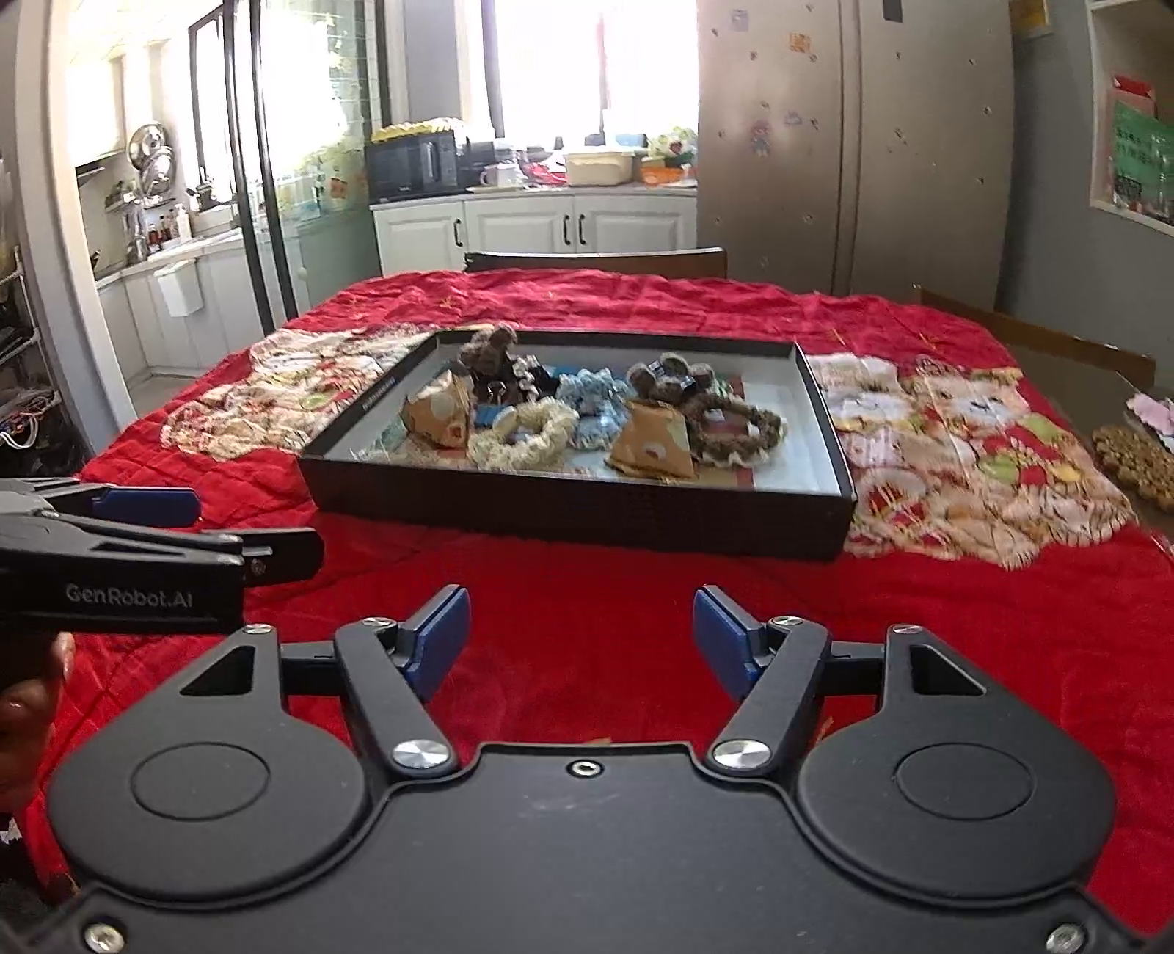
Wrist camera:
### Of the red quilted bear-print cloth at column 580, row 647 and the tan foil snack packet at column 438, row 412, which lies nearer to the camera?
the red quilted bear-print cloth

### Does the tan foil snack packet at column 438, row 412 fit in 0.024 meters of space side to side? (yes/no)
no

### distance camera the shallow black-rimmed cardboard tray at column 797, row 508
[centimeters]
25.2 centimeters

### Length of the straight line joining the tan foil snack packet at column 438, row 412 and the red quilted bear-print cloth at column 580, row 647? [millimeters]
191 millimeters

